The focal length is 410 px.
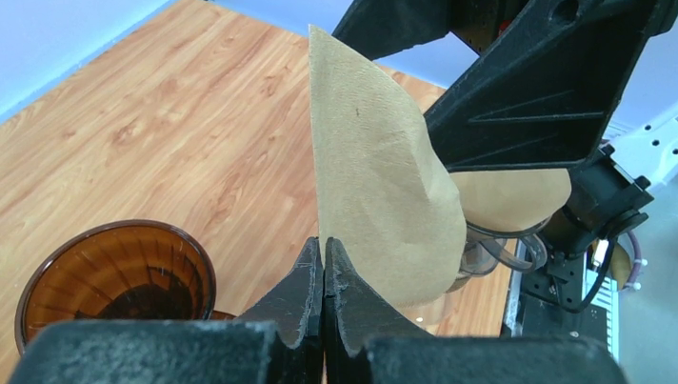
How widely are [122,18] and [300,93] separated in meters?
0.353

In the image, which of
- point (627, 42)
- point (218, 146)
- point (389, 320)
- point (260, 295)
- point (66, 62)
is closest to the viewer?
point (389, 320)

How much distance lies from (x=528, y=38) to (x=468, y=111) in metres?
0.029

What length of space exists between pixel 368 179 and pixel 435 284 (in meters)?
0.058

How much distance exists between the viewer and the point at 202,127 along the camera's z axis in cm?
60.0

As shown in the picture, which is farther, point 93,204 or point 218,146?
point 218,146

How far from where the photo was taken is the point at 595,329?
19.03 inches

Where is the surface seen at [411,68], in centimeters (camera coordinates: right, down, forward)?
(14.0, -24.0, 80.7)

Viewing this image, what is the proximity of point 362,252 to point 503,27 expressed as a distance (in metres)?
0.132

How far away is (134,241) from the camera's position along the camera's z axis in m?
0.263

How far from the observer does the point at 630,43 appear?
130 millimetres

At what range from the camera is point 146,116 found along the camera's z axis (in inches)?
23.49

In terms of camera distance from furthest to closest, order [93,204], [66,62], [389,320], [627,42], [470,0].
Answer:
[66,62] > [93,204] > [470,0] > [627,42] > [389,320]

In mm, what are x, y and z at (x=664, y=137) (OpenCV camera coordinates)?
(319, -53, 410)

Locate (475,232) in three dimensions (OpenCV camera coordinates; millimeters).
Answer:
(98, 30, 298)

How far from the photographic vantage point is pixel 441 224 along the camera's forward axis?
0.529ft

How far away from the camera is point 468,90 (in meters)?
0.143

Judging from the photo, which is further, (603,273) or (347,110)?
(603,273)

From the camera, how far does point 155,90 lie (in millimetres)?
633

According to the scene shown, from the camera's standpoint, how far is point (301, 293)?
0.092 m

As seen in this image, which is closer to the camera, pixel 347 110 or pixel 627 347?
pixel 347 110

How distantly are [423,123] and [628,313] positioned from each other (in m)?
0.514

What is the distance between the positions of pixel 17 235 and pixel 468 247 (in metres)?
0.490
